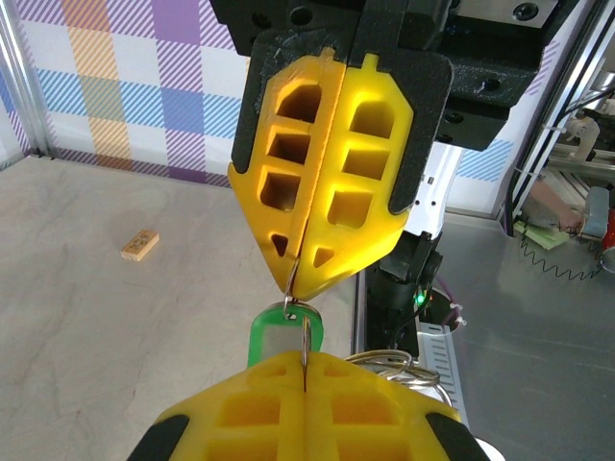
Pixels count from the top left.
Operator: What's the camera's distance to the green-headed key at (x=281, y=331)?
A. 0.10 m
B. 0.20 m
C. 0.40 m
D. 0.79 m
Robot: A
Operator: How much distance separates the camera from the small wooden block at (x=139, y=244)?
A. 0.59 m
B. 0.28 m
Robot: A
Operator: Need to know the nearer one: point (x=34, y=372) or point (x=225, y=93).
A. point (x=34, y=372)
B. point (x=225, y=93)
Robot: A
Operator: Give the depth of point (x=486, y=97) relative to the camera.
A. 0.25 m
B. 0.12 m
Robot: B
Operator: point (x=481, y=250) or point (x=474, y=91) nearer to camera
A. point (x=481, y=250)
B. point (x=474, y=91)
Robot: B
